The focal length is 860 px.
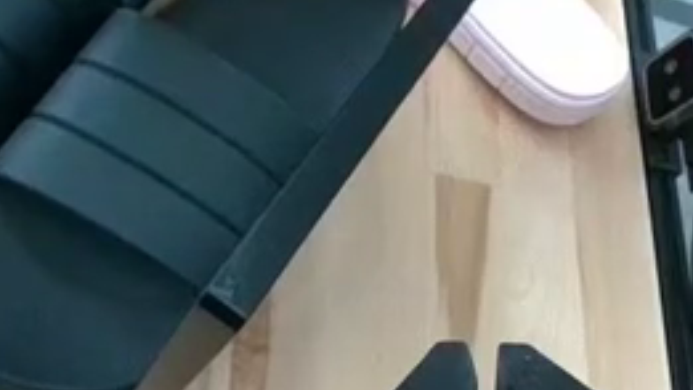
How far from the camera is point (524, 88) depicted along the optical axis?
1.465ft

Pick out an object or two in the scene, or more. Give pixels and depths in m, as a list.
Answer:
- black bar (365, 102): 0.207 m

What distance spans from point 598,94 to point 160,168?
0.26m

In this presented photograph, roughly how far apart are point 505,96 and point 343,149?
0.28m

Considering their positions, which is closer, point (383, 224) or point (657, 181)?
point (383, 224)

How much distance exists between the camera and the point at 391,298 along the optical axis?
393mm

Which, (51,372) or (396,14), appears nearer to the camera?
(51,372)

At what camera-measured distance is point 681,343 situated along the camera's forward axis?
1.438ft

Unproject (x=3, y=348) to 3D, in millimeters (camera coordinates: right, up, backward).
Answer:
(-103, -47, -267)

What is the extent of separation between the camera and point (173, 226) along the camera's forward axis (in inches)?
10.82

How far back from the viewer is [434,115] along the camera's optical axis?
1.459 ft

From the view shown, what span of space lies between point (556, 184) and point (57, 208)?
0.27 meters

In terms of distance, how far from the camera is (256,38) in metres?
0.33

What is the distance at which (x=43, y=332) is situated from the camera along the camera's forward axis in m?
0.27

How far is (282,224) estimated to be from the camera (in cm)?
18.8

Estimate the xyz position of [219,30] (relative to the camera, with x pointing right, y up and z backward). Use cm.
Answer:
(-4.6, 6.0, -32.3)

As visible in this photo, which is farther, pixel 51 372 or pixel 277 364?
pixel 277 364
